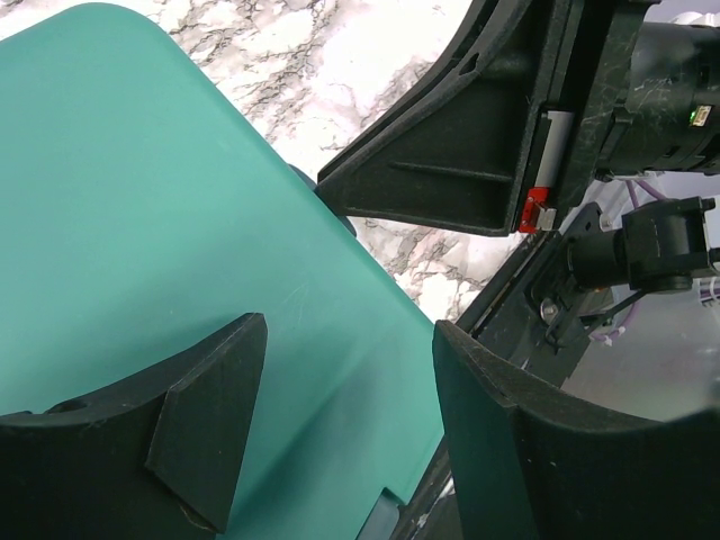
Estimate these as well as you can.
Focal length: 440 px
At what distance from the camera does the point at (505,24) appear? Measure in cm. Around 14.1cm.
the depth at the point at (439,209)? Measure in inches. Around 7.4in.
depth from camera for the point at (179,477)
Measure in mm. Approximately 85mm.
